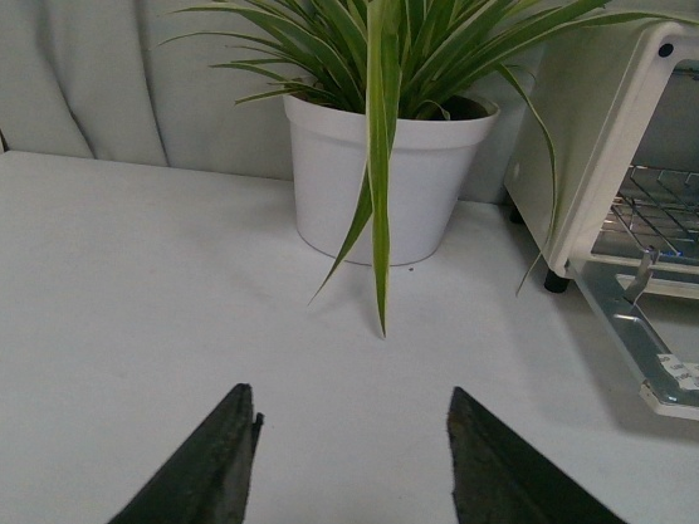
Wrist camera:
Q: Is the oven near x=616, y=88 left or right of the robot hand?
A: right
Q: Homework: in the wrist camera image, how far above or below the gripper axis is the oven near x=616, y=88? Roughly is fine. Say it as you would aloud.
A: up by three centimetres
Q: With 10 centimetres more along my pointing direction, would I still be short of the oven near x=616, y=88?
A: yes
